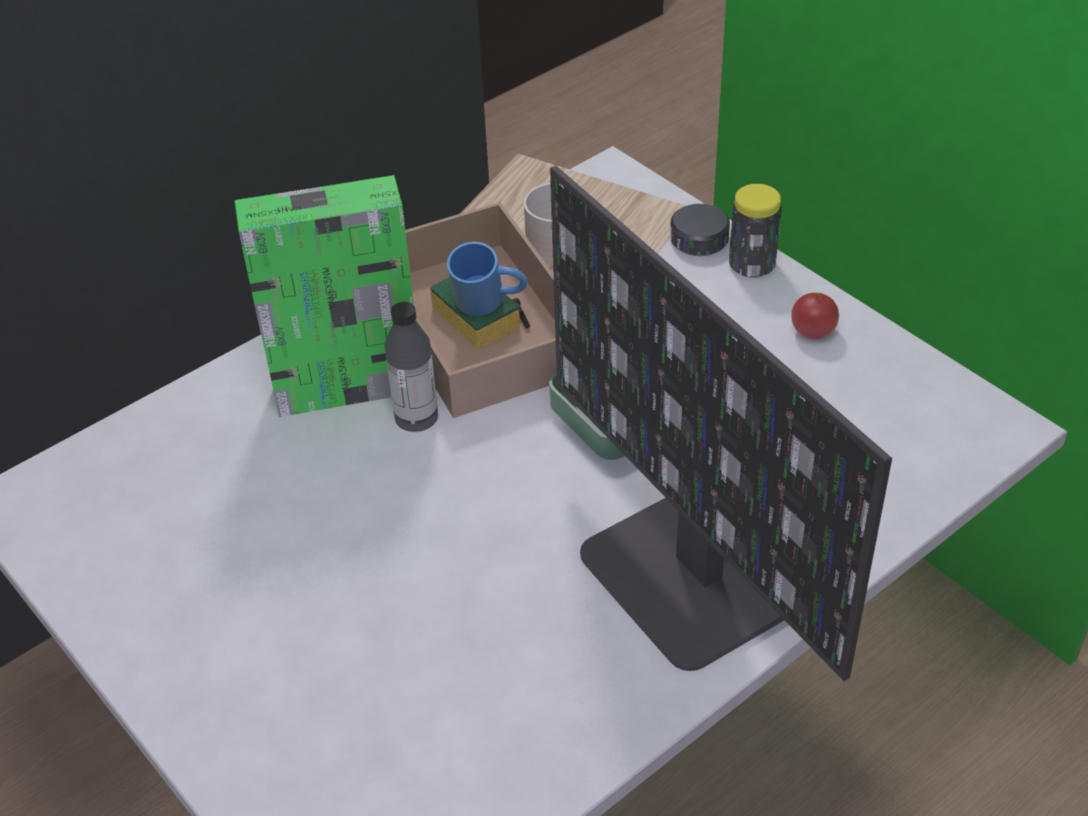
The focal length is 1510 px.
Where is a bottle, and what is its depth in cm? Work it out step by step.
Pixel: (411, 371)
Endpoints: (388, 369), (432, 364)
Span in pixels = √((432 − 388)² + (369 − 364)²) = 44 px
Actual span ≈ 5.4 cm
Distance from the camera = focal length × actual span / span in pixels = 1510 × 5.4 / 44 = 185.3 cm
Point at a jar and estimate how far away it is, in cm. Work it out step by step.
Pixel: (754, 230)
Endpoints: (752, 277), (758, 184)
Span in pixels = √((758 − 752)² + (277 − 184)²) = 93 px
Actual span ≈ 13.0 cm
Distance from the camera = focal length × actual span / span in pixels = 1510 × 13.0 / 93 = 211.1 cm
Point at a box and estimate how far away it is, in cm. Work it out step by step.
Pixel: (326, 288)
Endpoints: (255, 308), (411, 284)
Span in pixels = √((411 − 255)² + (308 − 284)²) = 158 px
Actual span ≈ 19.0 cm
Distance from the camera = focal length × actual span / span in pixels = 1510 × 19.0 / 158 = 181.6 cm
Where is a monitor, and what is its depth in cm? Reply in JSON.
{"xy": [709, 456], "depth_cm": 154.9}
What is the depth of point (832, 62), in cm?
224.7
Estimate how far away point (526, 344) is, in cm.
202.4
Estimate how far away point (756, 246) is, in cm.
206.8
